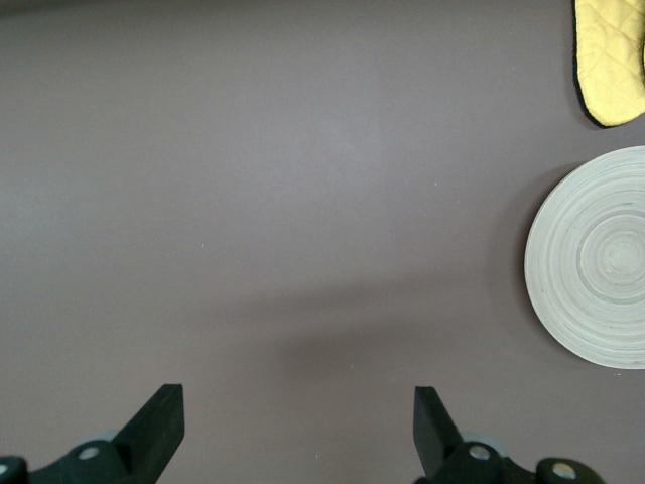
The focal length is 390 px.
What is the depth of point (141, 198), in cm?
56.2
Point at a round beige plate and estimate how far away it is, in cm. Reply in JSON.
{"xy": [586, 247], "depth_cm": 53.0}
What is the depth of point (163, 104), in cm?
54.9
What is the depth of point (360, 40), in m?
0.530
